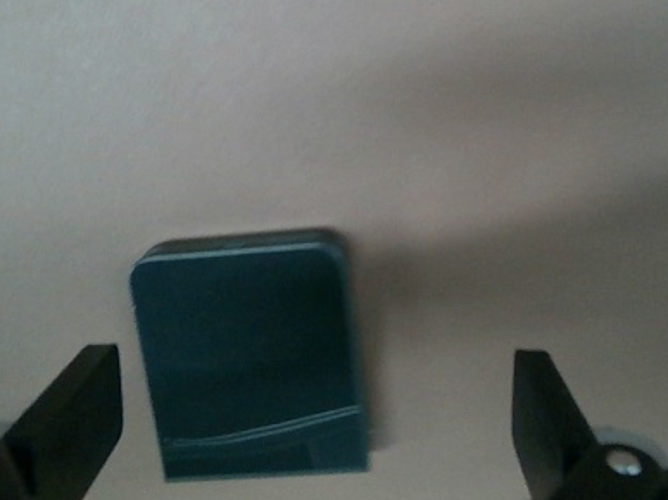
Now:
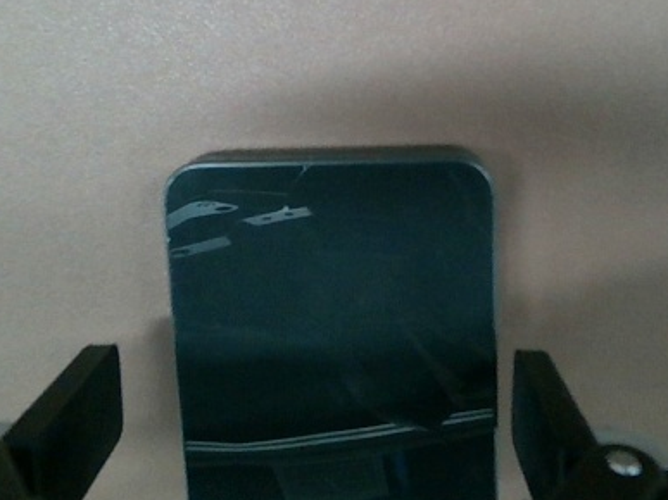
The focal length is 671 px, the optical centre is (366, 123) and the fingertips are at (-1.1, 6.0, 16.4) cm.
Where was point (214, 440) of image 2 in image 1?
[185, 437]
